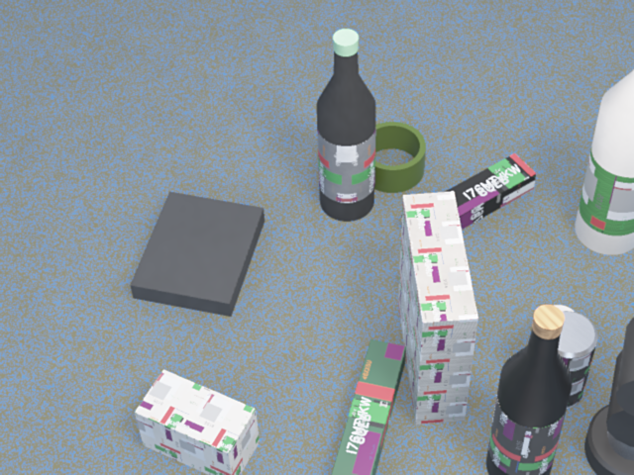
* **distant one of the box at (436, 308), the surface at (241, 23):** The surface at (241, 23).
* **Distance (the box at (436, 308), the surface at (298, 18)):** 2.5 feet.
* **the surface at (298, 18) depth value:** 6.5 feet.
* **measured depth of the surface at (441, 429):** 4.9 feet.
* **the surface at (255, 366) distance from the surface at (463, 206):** 1.2 feet.
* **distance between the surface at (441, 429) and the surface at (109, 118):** 2.3 feet.
